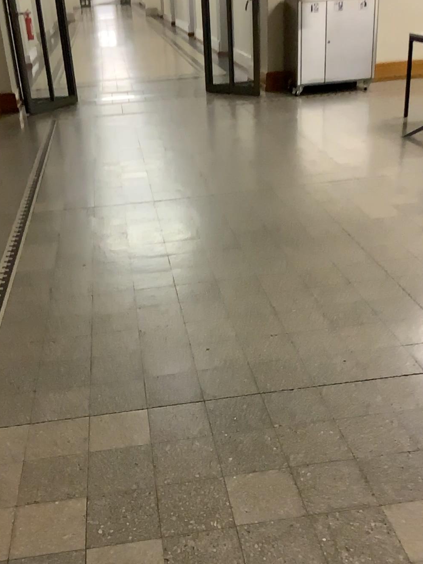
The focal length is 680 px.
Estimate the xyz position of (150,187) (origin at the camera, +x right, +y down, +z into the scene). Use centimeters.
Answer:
(-42, -65, 467)

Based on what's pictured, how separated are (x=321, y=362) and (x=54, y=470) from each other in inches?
41.3

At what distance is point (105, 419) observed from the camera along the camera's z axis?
2286 millimetres

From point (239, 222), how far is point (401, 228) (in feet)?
2.99

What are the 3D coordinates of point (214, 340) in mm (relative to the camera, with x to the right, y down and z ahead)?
(10, 235, 2740)

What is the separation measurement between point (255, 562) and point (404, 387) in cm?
93

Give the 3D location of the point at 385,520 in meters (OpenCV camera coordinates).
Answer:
(0.46, 0.63, 1.78)

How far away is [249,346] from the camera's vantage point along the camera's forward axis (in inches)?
105

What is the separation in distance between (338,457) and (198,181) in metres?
3.03

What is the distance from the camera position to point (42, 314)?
303 cm

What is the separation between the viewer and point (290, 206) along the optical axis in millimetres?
4177

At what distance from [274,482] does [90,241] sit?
2.23 m

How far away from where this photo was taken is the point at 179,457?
2083 mm

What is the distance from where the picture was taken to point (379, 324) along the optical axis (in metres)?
2.76

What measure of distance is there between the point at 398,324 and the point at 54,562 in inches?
65.1

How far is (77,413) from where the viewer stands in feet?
7.63

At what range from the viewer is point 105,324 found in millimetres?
2915

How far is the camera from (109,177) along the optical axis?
16.2 ft
